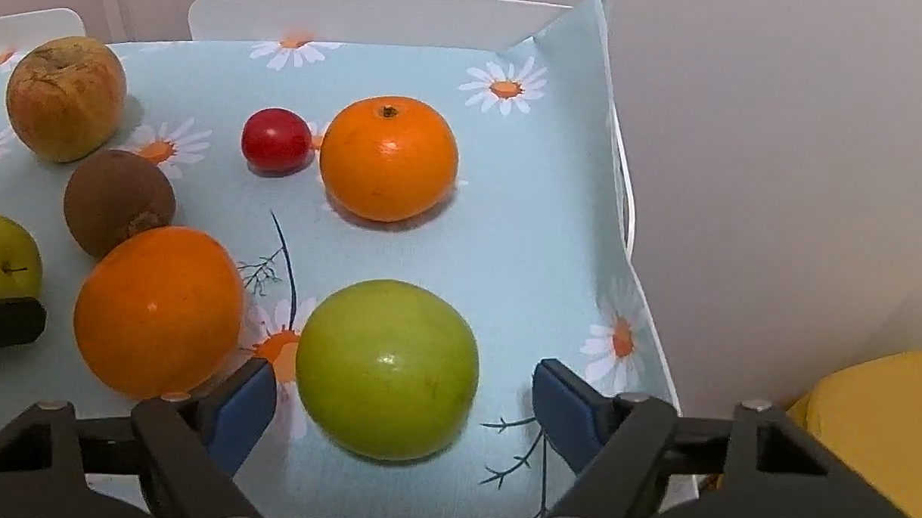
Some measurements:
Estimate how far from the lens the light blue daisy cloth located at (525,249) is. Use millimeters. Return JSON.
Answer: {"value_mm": 228}
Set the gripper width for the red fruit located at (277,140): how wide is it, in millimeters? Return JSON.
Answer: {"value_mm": 34}
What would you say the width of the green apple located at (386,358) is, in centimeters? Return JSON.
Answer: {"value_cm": 4.4}
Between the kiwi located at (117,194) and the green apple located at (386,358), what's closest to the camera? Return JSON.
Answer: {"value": "green apple"}
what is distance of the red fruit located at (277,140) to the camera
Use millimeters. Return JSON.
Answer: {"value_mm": 255}
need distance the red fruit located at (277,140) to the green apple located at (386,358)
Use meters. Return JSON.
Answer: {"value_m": 0.159}
